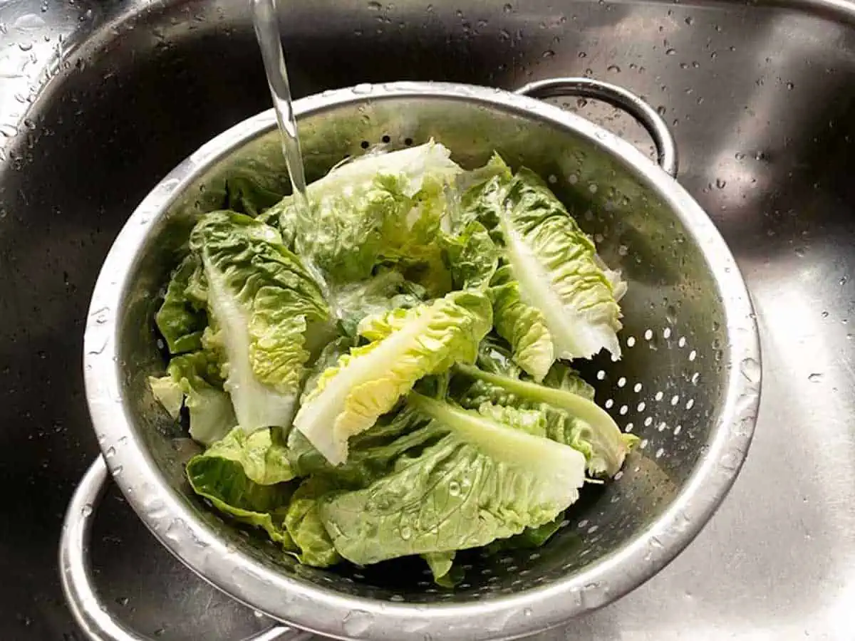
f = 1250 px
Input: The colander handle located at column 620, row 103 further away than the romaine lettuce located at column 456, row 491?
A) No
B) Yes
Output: B) Yes
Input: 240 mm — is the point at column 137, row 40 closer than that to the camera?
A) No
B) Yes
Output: A) No
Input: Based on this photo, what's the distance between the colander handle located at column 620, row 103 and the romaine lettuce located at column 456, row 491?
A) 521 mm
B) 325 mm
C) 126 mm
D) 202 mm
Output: D) 202 mm
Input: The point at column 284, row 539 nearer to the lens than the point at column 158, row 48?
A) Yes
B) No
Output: A) Yes
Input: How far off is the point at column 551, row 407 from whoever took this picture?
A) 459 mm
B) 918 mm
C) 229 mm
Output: A) 459 mm
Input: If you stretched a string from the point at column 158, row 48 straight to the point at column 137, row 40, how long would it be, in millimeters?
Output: 11 mm
